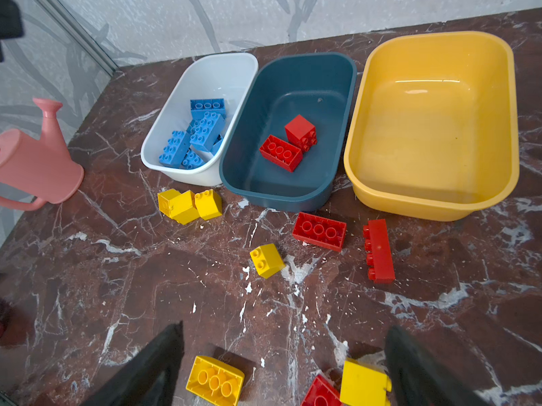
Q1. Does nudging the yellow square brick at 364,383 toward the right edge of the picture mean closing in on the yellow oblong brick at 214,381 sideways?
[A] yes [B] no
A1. B

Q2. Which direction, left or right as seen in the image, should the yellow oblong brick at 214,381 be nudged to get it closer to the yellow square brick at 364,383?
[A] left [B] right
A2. B

